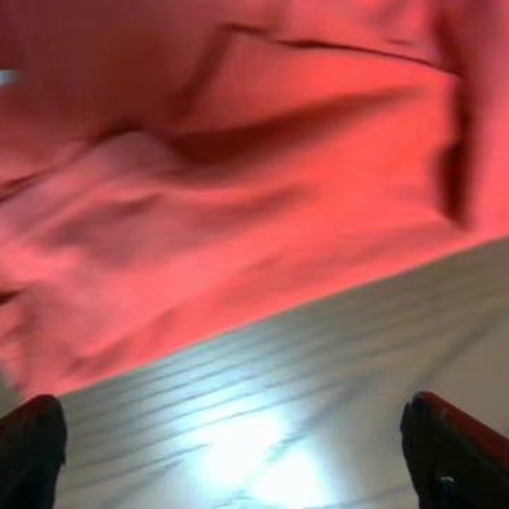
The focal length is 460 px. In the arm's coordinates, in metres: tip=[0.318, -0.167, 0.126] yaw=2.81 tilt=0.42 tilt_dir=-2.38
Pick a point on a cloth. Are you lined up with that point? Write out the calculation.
Cloth: pixel (258, 150)
Going straight down, the gripper lands at: (181, 307)
Error right in the picture ~ 0.032 m
Error up in the picture ~ 0.070 m
Picture right, in the arm's axes = (cos(yaw), sin(yaw)) = (cos(2.81), sin(2.81)) = (-0.946, 0.326)
Picture up, in the arm's axes = (-sin(yaw), cos(yaw)) = (-0.326, -0.946)
Move = error right * picture right + error up * picture up = 0.032 * (-0.946, 0.326) + 0.070 * (-0.326, -0.946) = (-0.053, -0.056) m
New position = tip + move = (0.318, -0.167) + (-0.053, -0.056) = (0.265, -0.223) m
Distance to move = sqrt((-0.053)**2 + (-0.056)**2) = 0.077 m
Lined up (within 0.02 m)? 0.077 >= 0.02, so no
